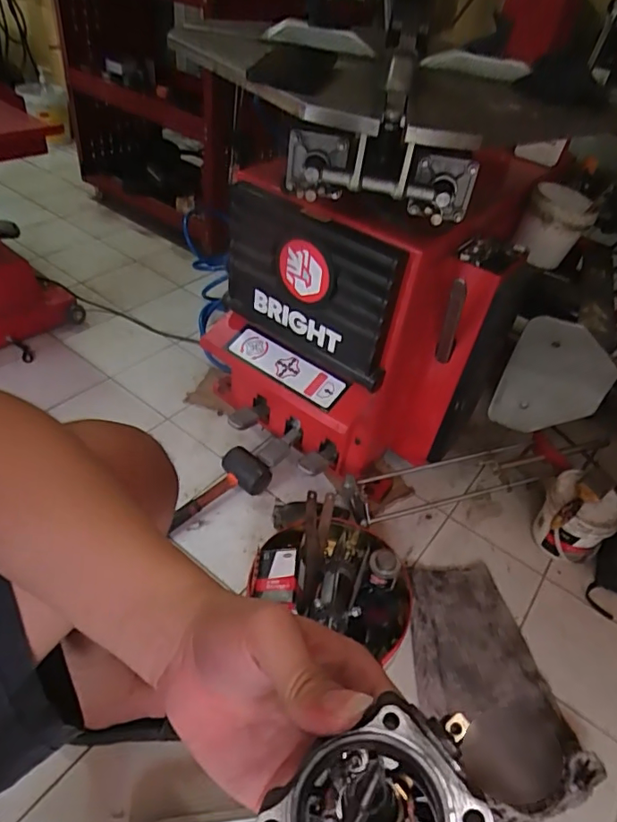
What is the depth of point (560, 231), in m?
0.943
